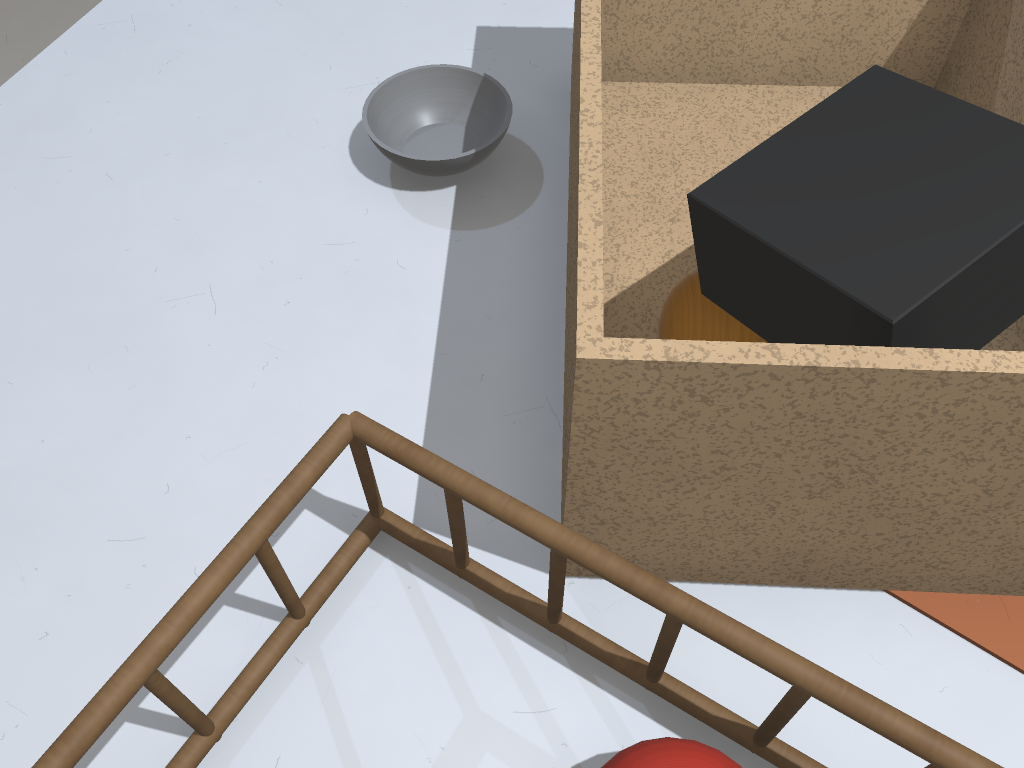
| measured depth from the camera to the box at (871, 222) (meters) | 0.340 |
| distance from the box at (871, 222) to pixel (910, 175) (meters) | 0.030 |
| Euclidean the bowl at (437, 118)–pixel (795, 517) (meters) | 0.380 |
